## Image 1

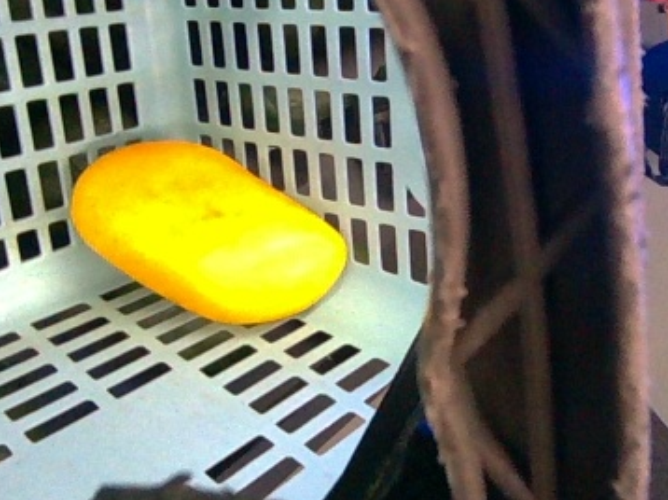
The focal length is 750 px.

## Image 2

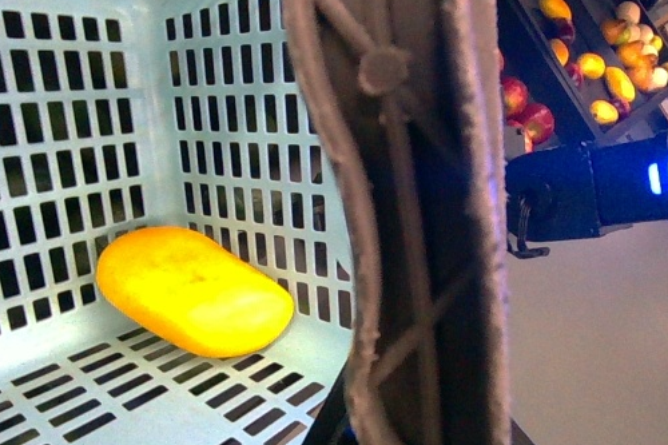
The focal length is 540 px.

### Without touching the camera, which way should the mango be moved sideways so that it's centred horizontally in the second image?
right

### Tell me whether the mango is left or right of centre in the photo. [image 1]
left

